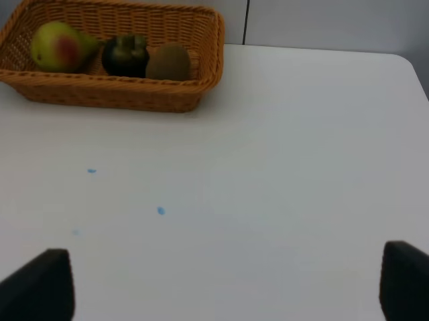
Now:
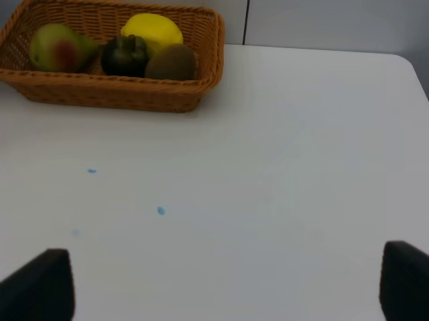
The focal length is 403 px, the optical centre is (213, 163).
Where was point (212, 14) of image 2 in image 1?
[212, 13]
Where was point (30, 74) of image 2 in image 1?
[30, 74]
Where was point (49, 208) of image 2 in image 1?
[49, 208]
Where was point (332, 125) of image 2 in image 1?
[332, 125]
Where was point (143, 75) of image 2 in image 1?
[144, 75]
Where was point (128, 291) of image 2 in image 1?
[127, 291]
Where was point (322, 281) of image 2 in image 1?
[322, 281]
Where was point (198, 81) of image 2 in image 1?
[197, 82]
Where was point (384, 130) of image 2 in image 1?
[384, 129]
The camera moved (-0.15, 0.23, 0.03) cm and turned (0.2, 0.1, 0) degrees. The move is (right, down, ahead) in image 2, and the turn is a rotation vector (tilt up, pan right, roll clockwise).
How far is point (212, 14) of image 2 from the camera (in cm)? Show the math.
Same point in image 1: (212, 13)
Lens distortion: small
Without the rotation = (212, 13) rotated by (-0.2, -0.1, 0) degrees = (211, 15)
Disparity in x = 211 - 212 = -1 px, too small to triangulate
Depth by eye ~ 63.2 cm
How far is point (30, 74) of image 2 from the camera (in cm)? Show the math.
Same point in image 1: (30, 74)
Lens distortion: small
Without the rotation = (30, 74) rotated by (-0.2, -0.1, 0) degrees = (29, 75)
Disparity in x = 29 - 30 = -1 px, too small to triangulate
Depth by eye ~ 51.0 cm
